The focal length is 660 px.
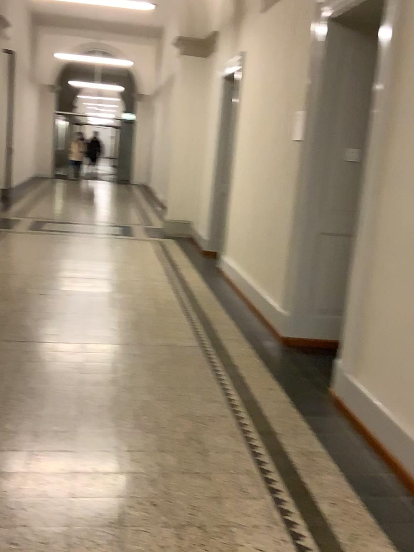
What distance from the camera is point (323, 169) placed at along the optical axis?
470 centimetres

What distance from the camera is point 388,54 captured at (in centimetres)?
370

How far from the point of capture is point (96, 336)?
467 cm

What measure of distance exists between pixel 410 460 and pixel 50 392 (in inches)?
74.2

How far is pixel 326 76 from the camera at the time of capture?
462 cm

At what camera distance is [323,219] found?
4760 millimetres

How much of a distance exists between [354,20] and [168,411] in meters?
2.89

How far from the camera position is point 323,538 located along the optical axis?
2.51m

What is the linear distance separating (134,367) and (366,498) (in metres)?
1.76

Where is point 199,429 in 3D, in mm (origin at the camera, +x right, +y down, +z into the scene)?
(-39, 772, 3339)

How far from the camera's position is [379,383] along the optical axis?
355 cm

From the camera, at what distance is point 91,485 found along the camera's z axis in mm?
2717

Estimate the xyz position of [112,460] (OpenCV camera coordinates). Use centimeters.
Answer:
(-42, 82, 294)

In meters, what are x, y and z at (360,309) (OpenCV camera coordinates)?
(0.89, 0.19, 3.84)

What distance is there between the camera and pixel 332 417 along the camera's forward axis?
3634 millimetres

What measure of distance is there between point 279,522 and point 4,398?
5.43 feet
